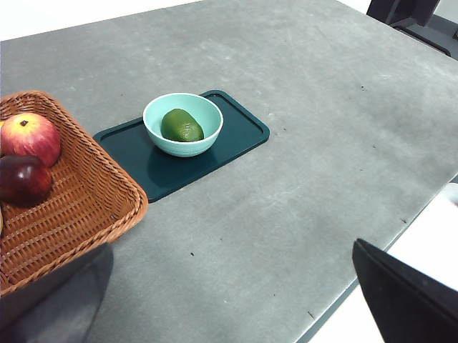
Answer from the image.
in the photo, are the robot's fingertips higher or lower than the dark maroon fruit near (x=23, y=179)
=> lower
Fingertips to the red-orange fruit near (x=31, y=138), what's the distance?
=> 39.6 centimetres
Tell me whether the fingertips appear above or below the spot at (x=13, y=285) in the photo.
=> above
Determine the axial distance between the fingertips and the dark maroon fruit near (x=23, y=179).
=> 24.9 centimetres
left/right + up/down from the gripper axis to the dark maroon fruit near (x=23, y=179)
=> 24.8 centimetres left and 7.1 centimetres down
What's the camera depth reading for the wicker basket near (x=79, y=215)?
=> 42.1 centimetres
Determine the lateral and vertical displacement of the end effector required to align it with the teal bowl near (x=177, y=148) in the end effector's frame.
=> 8.6 centimetres left and 6.5 centimetres down
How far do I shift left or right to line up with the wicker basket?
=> 20.0 centimetres left
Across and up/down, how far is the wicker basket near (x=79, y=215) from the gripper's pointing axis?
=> 20.0 centimetres left and 12.9 centimetres down
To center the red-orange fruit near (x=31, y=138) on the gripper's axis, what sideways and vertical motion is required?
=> 25.9 centimetres left and 3.4 centimetres down
